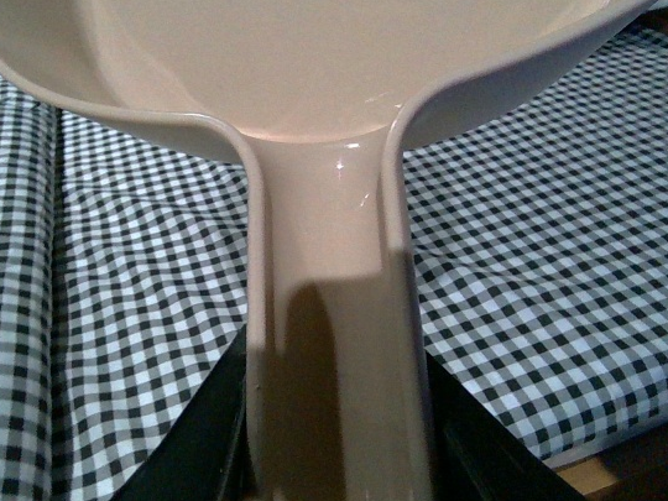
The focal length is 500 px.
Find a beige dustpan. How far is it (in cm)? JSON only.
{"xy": [295, 56], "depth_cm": 17.0}
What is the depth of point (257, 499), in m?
0.073
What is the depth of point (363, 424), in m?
0.080
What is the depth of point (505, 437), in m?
0.072
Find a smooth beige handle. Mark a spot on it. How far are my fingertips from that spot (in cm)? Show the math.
Where the fingertips would meet: pixel (322, 340), depth ≈ 10.2 cm
Smooth beige handle: pixel (335, 400), depth ≈ 8.4 cm
Ahead = object depth - fingertip depth = 8.4 - 10.2 = -1.8 cm
Right of the fingertips ≈ 0.1 cm
Down from the fingertips ≈ 0.7 cm
Total distance = sqrt(ahead^2 + right^2 + down^2) = sqrt((-1.8)^2 + 0.1^2 + 0.7^2) = 1.9 cm
